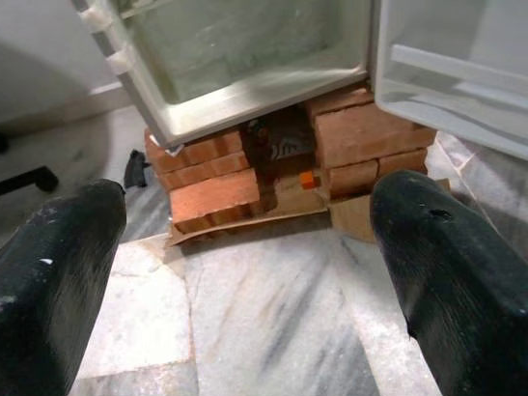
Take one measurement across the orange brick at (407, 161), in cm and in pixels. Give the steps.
Actual size ≈ 9.3 cm
Opposite edges: (379, 165), (424, 160)
Size in pixels = √((424 − 379)² + (165 − 160)²) = 45 px
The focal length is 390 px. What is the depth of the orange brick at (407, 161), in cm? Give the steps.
Depth = focal length × actual size / size in pixels = 390 × 9.3 / 45 = 80.6 cm
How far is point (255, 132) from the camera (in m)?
1.02
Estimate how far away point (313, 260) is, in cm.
83.0
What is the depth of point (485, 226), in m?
0.07
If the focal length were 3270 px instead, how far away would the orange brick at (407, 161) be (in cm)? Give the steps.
Depth = focal length × actual size / size in pixels = 3270 × 9.3 / 45 = 675.8 cm
